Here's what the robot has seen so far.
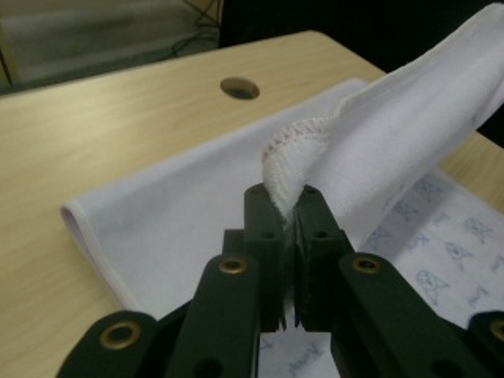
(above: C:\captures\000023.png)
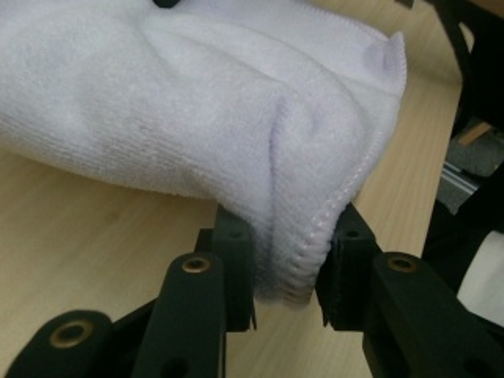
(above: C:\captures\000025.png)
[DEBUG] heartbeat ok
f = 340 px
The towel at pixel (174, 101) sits 0.089 m from the camera.
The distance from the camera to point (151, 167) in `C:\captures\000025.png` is 0.090 m.
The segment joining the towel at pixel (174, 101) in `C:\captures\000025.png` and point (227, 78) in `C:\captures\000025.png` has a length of 0.018 m.
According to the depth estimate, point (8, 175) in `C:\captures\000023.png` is 0.268 m from the camera.
